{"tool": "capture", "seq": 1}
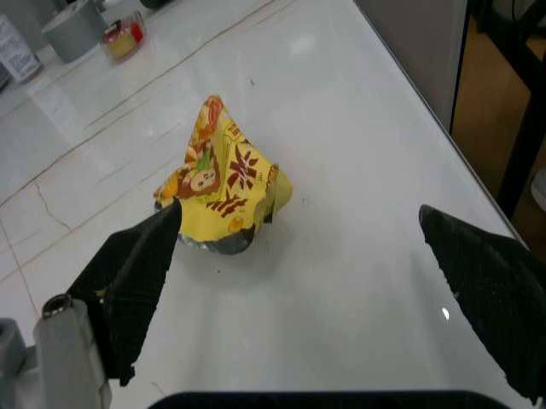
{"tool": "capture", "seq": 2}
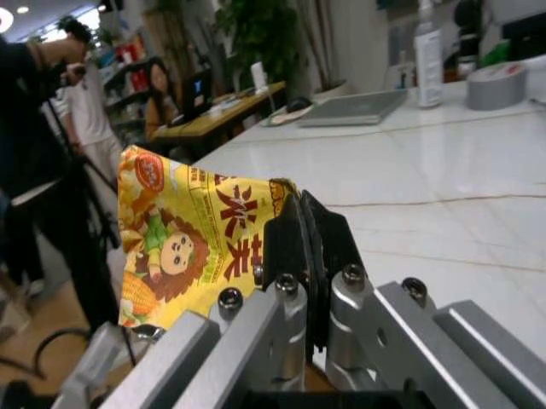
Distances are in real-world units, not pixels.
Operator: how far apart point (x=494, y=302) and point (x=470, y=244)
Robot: I get 8 cm.
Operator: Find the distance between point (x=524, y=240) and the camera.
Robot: I'd say 32 cm.
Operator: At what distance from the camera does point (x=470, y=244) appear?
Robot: The camera is 34 cm from point (x=470, y=244).
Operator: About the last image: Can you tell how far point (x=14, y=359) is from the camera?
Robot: It's roughly 196 cm from the lens.
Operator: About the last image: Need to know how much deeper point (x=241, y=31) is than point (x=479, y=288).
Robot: 266 cm farther.
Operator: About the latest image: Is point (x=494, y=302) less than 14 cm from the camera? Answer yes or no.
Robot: No
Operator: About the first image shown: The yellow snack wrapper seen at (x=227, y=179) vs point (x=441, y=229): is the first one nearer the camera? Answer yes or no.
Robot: No
